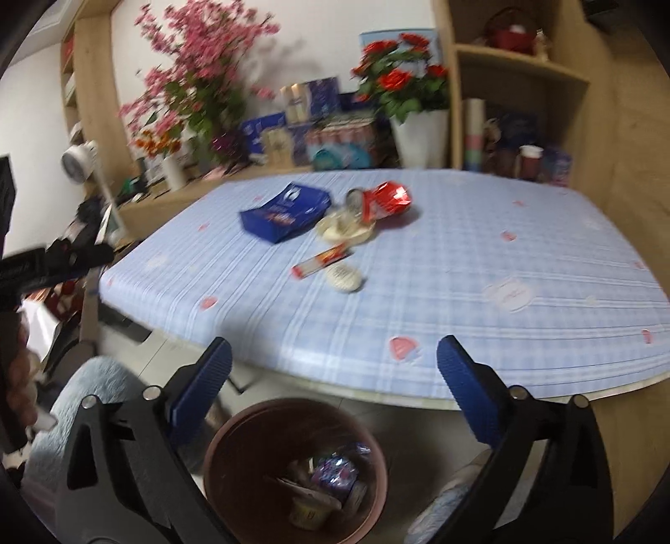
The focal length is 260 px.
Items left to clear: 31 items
<question>I'd like to know which is nearer the camera: the spot @ x=292, y=469 or the point at x=254, y=482.</question>
<answer>The point at x=254, y=482.</answer>
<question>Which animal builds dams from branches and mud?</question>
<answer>The beaver.</answer>
<question>If I drew a straight line from the point at x=254, y=482 to the spot @ x=292, y=469, how long would it be? (in centimetres)</question>
<answer>10.9 centimeters.</answer>
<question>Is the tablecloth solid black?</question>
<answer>No, it's light blue checked.</answer>
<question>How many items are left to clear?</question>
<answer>There are 31 items left to clear.</answer>
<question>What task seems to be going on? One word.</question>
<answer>Cleaning</answer>
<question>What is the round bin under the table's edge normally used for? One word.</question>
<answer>Trash</answer>
<question>Relative to the point at x=377, y=455, how far back does the point at x=264, y=178 sit? (in centimetres)</question>
<answer>51.2 centimeters.</answer>
<question>Farther one, the point at x=146, y=237 or the point at x=526, y=99?</question>
<answer>The point at x=146, y=237.</answer>
